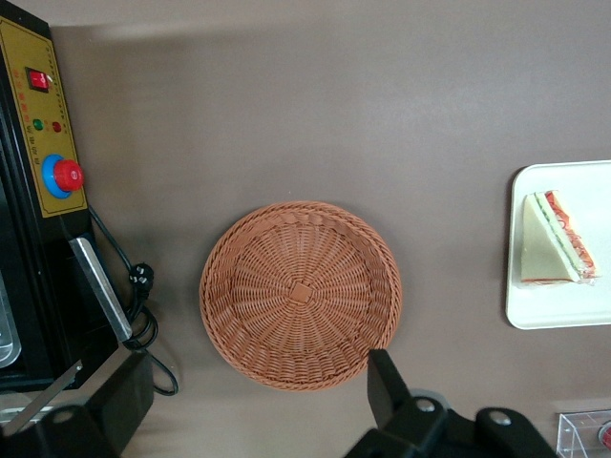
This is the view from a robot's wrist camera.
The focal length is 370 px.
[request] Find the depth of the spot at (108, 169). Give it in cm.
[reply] Approx. 55 centimetres.
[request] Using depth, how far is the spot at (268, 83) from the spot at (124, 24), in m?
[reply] Approx. 0.21 metres.
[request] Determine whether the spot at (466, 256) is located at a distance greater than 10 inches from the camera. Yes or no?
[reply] Yes.
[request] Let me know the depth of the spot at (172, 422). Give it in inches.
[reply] Approx. 25 inches.
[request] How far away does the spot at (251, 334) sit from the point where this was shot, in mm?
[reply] Approx. 588 millimetres.
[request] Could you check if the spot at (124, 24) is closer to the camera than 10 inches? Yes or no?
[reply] No.
